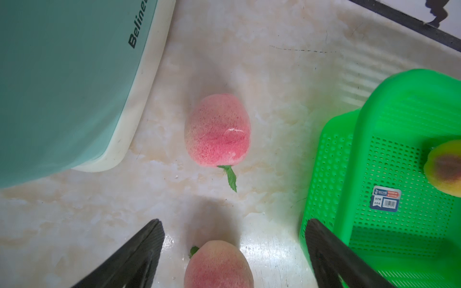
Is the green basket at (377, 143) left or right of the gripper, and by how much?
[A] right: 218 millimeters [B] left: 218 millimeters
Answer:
[A] right: 218 millimeters
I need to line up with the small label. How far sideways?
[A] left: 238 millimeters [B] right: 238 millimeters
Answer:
[B] right: 238 millimeters
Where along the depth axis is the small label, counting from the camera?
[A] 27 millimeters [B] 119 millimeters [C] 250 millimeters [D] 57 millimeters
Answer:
[C] 250 millimeters
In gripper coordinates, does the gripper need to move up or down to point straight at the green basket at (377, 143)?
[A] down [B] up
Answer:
[A] down
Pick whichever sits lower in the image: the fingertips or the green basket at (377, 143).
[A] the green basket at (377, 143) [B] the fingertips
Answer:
[B] the fingertips
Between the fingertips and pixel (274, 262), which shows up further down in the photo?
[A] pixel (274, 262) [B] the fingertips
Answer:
[A] pixel (274, 262)
